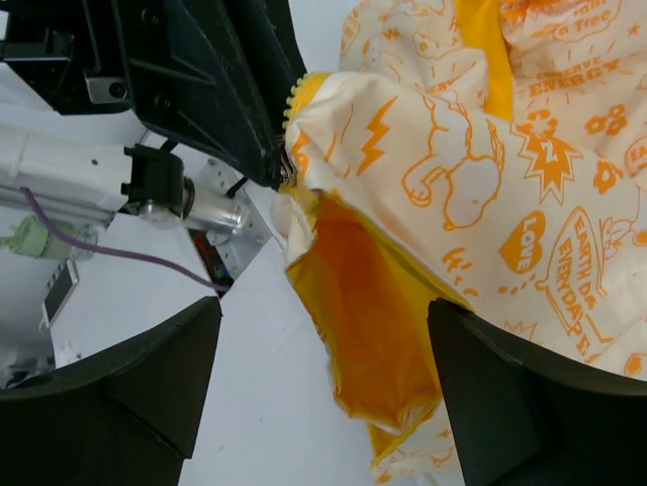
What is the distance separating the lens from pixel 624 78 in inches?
12.44

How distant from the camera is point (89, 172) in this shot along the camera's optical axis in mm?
414

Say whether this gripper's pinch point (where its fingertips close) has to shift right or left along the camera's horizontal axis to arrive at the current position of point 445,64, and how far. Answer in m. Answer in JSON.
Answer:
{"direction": "right", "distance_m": 0.090}

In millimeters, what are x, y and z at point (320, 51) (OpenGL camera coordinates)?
(-14, 268, -539)

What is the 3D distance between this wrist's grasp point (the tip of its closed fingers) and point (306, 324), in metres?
0.33

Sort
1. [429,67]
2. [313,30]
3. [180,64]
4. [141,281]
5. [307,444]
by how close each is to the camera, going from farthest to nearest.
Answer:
[141,281] → [313,30] → [307,444] → [429,67] → [180,64]

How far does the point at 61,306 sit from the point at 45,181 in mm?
584

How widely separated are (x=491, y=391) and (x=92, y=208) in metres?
0.86

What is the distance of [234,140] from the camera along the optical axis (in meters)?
0.13

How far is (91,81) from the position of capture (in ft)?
0.52

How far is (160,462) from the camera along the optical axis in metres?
0.10

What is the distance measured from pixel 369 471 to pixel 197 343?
1.121 ft

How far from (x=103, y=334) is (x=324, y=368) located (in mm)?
517

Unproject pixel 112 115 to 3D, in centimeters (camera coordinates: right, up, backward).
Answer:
(-41.8, 25.2, -75.4)

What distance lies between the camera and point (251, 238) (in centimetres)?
54.9

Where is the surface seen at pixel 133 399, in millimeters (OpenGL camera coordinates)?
(-42, -32, -83)

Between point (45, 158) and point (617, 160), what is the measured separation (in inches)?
20.30

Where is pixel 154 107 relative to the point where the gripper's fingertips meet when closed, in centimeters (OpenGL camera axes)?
(-6.8, 7.7, -0.8)

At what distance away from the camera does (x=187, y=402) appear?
11.3 centimetres

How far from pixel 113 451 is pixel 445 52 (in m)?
0.33

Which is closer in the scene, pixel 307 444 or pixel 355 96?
pixel 355 96

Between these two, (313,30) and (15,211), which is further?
(15,211)

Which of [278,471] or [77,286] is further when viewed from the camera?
[77,286]

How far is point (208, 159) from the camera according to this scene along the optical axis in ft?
2.07

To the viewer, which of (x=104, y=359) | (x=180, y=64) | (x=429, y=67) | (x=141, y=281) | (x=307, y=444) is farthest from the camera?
(x=141, y=281)

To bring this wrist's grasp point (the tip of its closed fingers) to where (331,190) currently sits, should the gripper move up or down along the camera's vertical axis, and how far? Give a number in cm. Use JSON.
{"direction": "up", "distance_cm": 3.7}

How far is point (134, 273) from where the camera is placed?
0.71 meters
